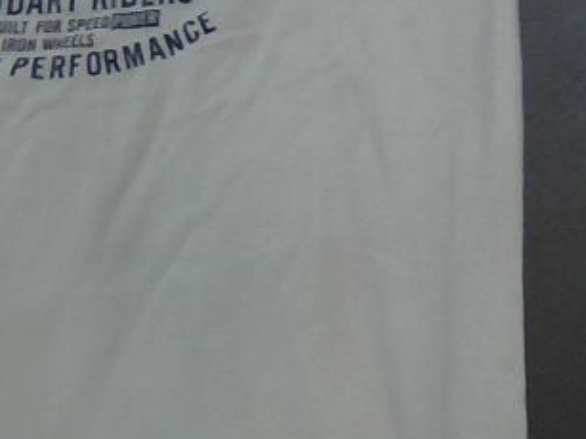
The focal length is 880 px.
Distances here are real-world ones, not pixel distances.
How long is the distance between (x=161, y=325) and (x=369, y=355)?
7.5cm

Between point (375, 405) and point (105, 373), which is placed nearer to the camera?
point (375, 405)

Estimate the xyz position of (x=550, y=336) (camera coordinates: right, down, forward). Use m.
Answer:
(0.081, 0.037, 0.272)

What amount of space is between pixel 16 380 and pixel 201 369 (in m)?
0.064

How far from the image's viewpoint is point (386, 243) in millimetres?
275

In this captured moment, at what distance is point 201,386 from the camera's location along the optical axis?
28.6 cm

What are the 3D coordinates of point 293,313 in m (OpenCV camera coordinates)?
(0.000, 0.030, 0.282)

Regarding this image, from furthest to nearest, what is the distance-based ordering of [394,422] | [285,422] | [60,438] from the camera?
[60,438], [285,422], [394,422]

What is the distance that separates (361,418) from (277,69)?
13.3 cm

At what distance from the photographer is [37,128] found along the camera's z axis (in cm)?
33.5

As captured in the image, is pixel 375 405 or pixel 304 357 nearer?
pixel 375 405

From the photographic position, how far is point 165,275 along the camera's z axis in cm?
30.2

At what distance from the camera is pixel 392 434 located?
0.245 meters

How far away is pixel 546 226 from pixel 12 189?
188mm

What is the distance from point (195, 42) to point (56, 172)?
0.069 metres

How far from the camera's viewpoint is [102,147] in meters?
0.326

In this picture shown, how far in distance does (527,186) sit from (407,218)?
47 millimetres

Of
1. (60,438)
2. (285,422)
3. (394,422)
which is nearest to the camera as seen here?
(394,422)

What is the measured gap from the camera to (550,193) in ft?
0.946

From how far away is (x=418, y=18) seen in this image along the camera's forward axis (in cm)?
31.5

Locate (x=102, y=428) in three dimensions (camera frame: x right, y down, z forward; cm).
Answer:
(-6.1, 6.7, 29.1)

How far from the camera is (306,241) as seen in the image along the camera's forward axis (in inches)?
11.41
